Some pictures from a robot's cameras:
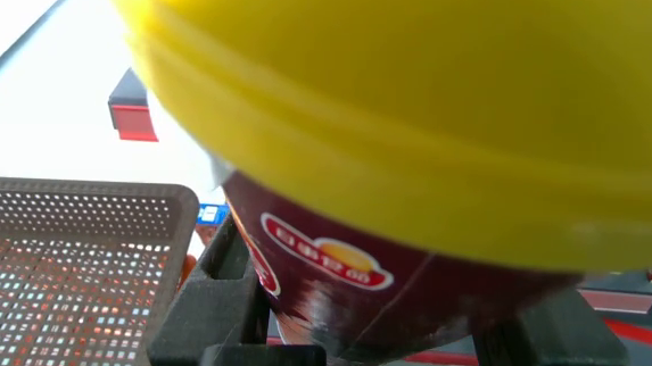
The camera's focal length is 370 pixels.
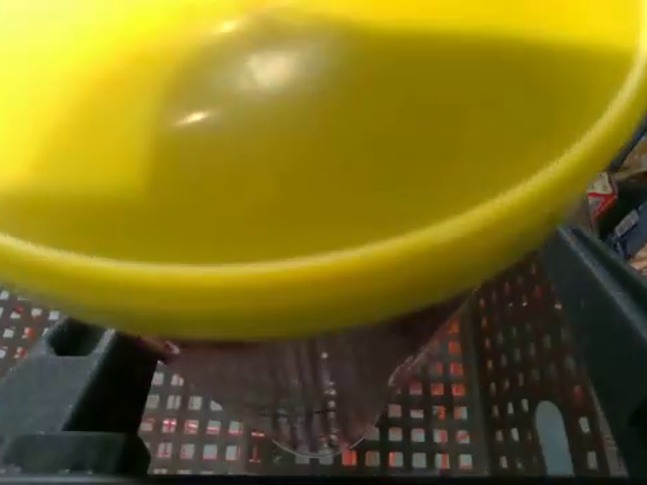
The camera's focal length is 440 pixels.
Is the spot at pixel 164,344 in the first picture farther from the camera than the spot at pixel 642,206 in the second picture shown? no
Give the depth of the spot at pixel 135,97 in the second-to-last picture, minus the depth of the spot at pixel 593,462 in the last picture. 259 mm
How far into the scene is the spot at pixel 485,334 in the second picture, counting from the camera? ~220 mm
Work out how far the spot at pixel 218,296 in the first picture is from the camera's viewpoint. ~76 mm
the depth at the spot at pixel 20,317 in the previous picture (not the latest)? ~395 mm
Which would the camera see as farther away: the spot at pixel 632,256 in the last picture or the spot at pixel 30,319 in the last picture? the spot at pixel 632,256 in the last picture
